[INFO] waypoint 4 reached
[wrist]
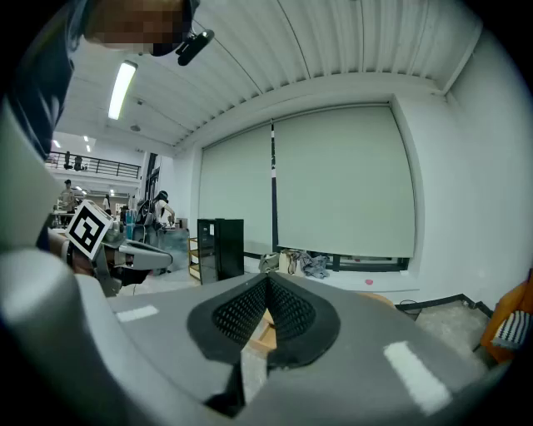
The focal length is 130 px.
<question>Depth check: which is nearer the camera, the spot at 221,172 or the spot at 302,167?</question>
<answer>the spot at 302,167</answer>
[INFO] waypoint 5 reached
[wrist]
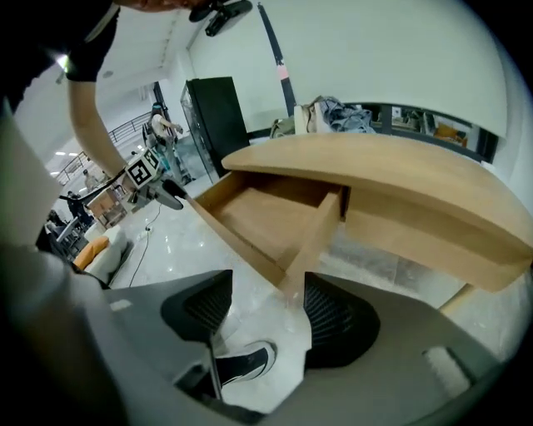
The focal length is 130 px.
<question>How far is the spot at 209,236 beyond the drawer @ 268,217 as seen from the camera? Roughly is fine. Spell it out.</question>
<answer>forty-nine centimetres</answer>
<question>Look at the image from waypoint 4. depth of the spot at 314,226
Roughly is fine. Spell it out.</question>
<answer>one hundred forty-six centimetres</answer>
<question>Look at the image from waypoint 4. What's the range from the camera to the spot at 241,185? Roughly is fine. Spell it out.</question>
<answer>one hundred ninety-six centimetres</answer>
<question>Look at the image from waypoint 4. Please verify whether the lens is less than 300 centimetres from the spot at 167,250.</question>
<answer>yes</answer>
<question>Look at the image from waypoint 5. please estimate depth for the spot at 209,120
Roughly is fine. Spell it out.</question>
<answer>seventy-eight centimetres</answer>
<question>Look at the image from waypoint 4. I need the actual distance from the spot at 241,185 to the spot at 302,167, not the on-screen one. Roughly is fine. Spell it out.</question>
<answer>ninety-nine centimetres</answer>
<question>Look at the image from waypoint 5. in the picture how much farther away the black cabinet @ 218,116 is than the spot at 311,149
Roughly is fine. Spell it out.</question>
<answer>fifty-four centimetres</answer>
